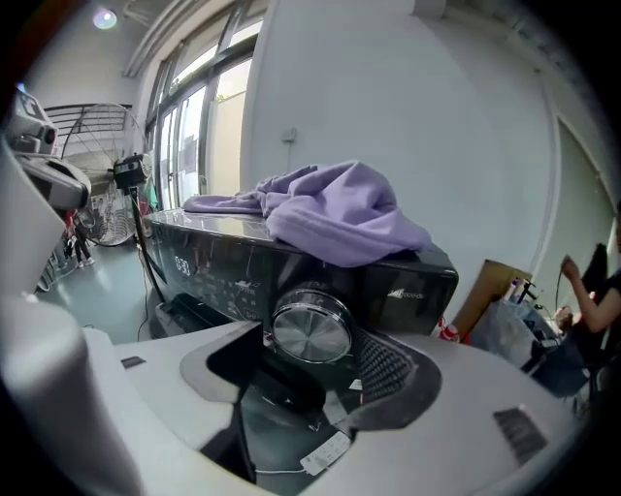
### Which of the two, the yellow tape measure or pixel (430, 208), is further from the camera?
not in the image

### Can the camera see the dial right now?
yes

